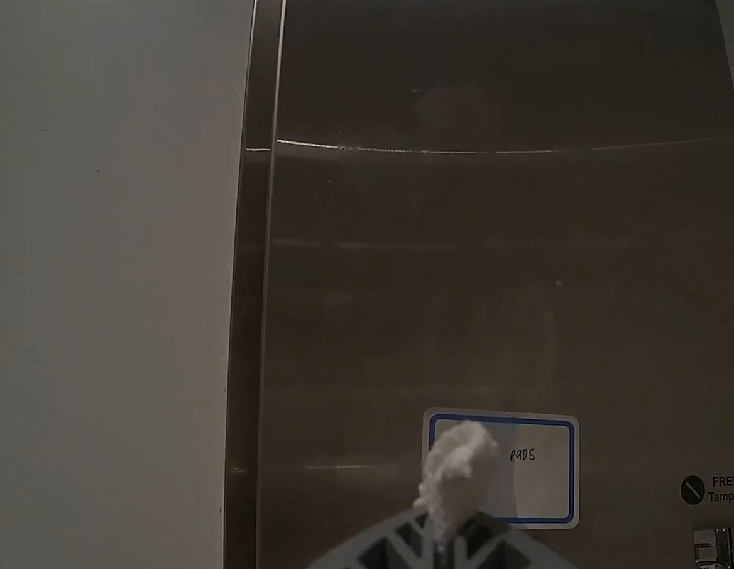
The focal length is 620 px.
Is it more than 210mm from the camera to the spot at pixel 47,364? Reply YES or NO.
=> YES
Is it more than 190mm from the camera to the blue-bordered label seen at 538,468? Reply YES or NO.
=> YES
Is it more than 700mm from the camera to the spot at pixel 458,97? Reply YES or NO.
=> NO
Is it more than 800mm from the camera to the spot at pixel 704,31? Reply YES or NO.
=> NO
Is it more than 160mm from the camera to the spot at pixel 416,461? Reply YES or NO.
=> YES
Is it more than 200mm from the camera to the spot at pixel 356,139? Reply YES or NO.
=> YES
